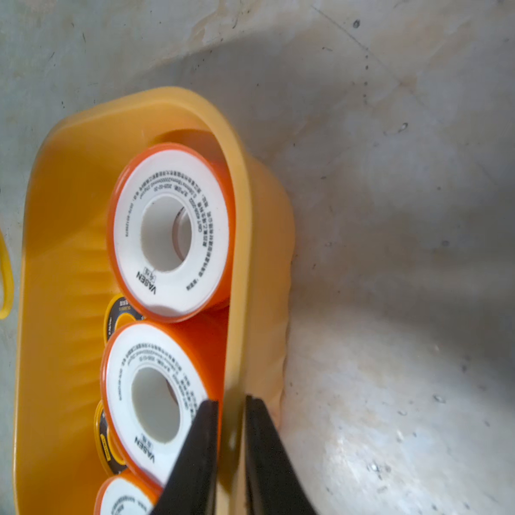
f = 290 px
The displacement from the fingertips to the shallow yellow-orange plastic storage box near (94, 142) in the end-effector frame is 6.5 centimeters to the left, 6.9 centimeters up and 9.2 centimeters forward.
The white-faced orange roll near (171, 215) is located 8.2 centimeters from the end effector's fingertips.
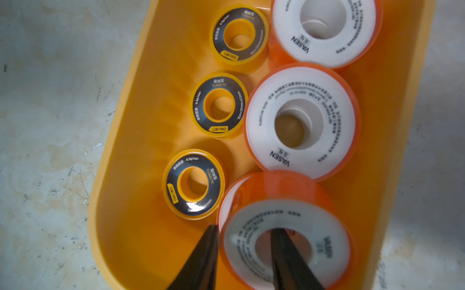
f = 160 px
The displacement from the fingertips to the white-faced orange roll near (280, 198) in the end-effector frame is 1.9 centimeters to the right, 3.3 centimeters up and 0.7 centimeters back.
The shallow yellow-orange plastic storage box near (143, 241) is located 7.3 centimeters from the end effector's fingertips.
